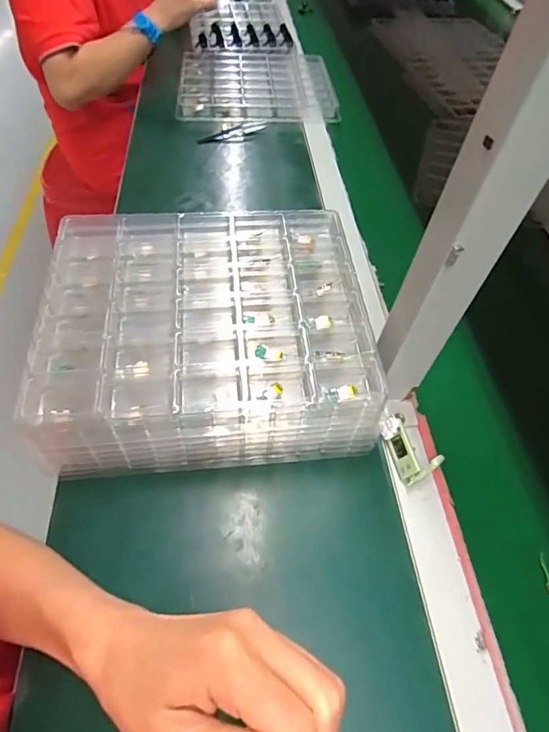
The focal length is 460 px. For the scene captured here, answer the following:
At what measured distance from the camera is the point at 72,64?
0.699 metres

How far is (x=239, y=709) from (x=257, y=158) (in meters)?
0.706

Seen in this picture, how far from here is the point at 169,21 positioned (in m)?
0.731

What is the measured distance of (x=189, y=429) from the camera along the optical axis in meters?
0.379

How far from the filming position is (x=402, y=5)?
1.143m

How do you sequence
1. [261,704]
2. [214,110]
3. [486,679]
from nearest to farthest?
[261,704], [486,679], [214,110]

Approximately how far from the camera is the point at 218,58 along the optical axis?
2.849 feet

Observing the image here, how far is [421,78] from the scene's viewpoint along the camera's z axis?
948 mm

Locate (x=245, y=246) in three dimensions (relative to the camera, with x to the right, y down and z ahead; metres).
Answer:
(-0.031, -0.127, 0.477)

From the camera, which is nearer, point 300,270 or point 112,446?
point 112,446

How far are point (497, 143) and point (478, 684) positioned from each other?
0.374 meters

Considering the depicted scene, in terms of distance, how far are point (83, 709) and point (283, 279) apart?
1.235 ft

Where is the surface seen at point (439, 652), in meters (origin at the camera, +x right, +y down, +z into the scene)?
(0.124, 0.215, 0.373)

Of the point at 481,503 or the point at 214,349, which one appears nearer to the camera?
the point at 214,349

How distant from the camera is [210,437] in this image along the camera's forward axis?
1.273ft

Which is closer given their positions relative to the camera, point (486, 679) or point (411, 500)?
point (486, 679)

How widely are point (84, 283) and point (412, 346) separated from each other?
319 mm

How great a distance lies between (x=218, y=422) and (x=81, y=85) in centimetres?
67.4

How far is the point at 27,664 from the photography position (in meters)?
0.344

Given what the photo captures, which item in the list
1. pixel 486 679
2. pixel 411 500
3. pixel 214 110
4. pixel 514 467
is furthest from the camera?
pixel 214 110

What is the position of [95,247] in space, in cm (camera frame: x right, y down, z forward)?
(-18.7, -12.4, 46.9)

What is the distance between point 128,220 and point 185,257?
2.79 inches

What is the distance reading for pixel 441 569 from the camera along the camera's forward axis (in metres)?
0.404
